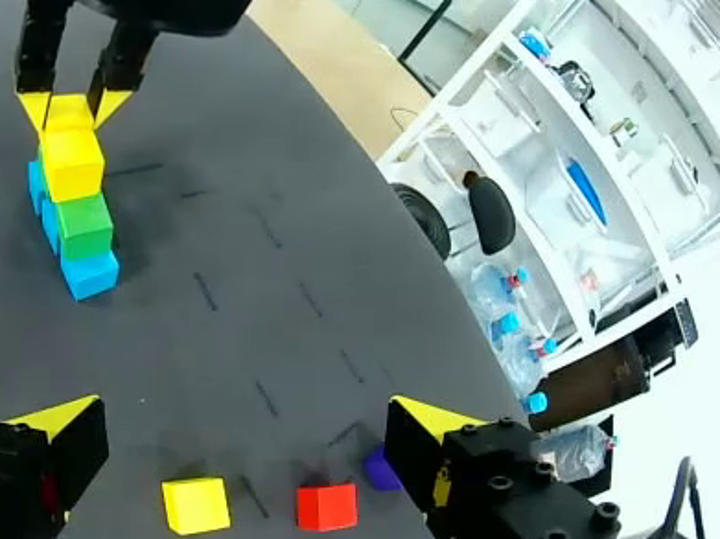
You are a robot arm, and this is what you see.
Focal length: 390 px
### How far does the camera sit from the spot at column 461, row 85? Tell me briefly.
Close to 1.34 m.

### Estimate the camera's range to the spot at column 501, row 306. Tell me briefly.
About 1.25 m.

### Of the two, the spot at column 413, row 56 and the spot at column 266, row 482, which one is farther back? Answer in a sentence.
The spot at column 413, row 56, it's more distant.

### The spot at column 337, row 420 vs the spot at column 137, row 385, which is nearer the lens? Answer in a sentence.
The spot at column 137, row 385 is nearer.

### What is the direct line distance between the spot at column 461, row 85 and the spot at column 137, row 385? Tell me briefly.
Just about 1.48 m.

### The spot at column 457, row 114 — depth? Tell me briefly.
Around 1.42 m.

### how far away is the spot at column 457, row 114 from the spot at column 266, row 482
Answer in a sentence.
It comes to 1.48 m.

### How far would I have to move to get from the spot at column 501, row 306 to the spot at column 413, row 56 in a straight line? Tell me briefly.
2.56 m

